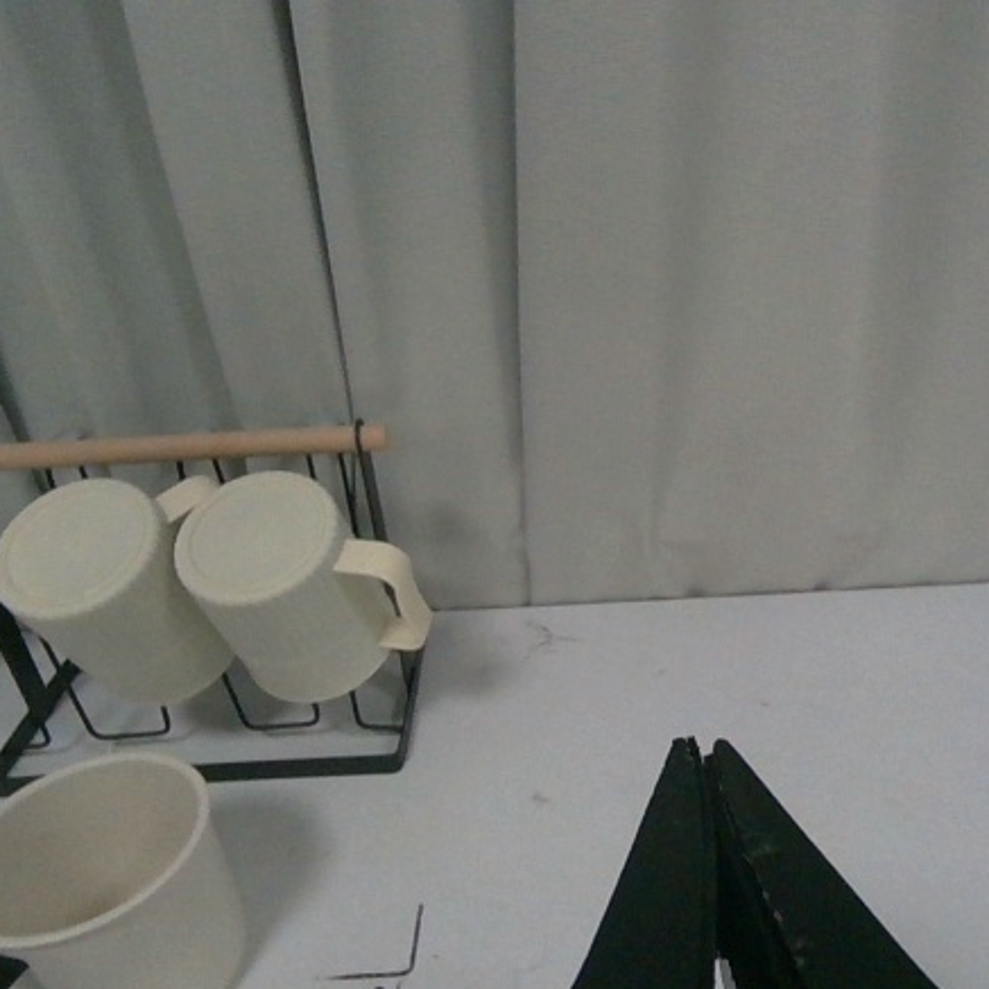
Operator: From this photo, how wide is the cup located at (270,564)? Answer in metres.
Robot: approx. 0.077 m
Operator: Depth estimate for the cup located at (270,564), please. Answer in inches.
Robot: approx. 15.7 in
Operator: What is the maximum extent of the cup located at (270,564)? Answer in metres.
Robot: approx. 0.118 m
